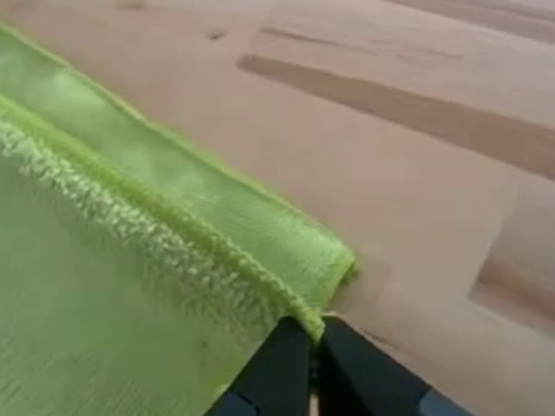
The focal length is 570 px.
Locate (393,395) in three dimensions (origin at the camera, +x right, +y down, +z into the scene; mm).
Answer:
(15, 24, 72)

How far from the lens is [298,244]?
185 mm

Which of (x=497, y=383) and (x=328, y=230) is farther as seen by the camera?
(x=328, y=230)

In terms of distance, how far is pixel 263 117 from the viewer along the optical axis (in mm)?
213

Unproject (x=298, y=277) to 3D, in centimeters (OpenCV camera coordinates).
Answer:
(0.7, 2.2, 18.0)

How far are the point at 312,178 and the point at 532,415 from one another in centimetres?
9.8

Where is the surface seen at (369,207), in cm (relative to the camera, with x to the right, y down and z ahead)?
(3.0, 0.0, 18.7)

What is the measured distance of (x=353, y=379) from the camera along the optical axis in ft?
0.251

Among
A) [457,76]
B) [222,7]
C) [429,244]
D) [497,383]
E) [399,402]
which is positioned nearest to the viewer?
[399,402]

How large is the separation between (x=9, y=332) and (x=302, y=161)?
0.122 metres

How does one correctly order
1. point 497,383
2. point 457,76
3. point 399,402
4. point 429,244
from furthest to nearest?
point 457,76 > point 429,244 > point 497,383 > point 399,402

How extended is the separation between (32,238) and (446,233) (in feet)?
0.477

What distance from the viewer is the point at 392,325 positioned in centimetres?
17.0

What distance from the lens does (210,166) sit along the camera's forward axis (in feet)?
0.678

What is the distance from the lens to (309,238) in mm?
185

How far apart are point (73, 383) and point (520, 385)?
14.0 centimetres

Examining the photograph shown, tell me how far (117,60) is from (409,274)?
0.510 feet

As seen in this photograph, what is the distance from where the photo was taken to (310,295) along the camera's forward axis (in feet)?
0.579

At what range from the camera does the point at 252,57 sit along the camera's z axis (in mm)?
226

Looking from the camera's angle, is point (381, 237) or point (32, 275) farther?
point (32, 275)

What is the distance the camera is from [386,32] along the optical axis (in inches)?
8.36

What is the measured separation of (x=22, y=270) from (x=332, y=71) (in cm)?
13.5
